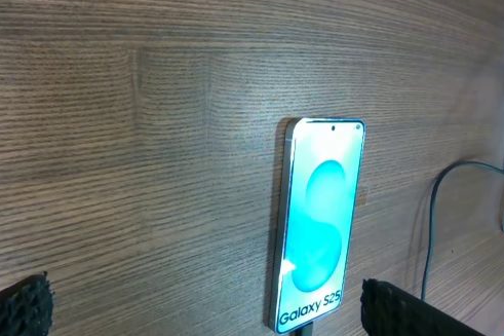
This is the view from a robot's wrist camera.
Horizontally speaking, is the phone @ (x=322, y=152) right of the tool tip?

yes

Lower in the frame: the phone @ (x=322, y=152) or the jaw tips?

the jaw tips

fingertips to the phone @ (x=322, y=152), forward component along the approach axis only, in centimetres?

around 12.2 centimetres

